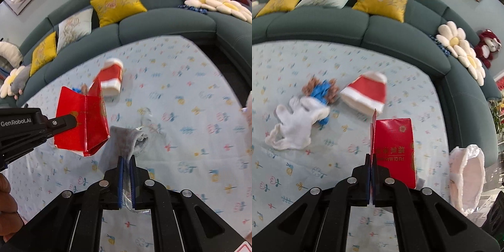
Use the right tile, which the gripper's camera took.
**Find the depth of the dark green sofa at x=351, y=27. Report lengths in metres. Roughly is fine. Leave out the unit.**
0.52

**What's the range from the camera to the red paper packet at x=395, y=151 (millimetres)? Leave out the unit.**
137

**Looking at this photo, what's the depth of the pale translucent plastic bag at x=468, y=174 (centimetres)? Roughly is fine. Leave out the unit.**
36

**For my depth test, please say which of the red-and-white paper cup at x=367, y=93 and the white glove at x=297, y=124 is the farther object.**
red-and-white paper cup

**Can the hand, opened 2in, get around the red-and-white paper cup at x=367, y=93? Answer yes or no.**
No

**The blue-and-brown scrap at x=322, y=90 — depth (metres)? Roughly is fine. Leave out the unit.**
0.20

